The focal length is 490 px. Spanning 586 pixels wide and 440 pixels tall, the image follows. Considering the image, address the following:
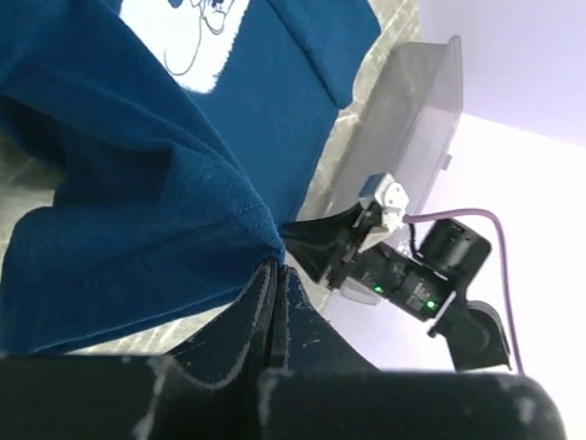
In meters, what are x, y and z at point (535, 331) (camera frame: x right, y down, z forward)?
(0.439, 0.202, 0.864)

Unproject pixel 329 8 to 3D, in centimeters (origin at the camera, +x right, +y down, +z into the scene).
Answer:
(3.9, -22.6, 51.1)

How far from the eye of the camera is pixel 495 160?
3.209 ft

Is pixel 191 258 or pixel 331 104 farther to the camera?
pixel 331 104

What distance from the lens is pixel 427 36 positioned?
83.4 cm

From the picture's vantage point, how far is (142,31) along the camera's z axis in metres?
0.32

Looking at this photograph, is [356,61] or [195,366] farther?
[356,61]

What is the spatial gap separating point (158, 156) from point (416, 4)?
0.69m

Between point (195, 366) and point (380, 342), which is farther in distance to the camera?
point (380, 342)

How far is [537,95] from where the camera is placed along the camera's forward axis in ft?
2.75

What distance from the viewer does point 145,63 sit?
21.0 cm

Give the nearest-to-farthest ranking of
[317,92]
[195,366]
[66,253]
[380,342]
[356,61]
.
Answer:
[195,366], [66,253], [317,92], [356,61], [380,342]

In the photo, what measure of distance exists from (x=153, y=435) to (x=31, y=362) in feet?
0.03

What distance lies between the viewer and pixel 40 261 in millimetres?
205

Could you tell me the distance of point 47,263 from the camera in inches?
8.01

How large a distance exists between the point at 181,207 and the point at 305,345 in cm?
10.9

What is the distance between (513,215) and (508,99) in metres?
0.22

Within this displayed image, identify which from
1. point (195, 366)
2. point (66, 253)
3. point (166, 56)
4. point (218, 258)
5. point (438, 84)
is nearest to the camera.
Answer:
point (195, 366)

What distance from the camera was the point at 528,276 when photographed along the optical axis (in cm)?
89.5

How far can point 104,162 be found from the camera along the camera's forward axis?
0.704 ft

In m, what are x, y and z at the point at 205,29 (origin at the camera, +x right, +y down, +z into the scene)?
(-0.068, -0.148, 0.373)

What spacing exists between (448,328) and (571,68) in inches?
19.16

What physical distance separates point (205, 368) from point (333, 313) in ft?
3.03
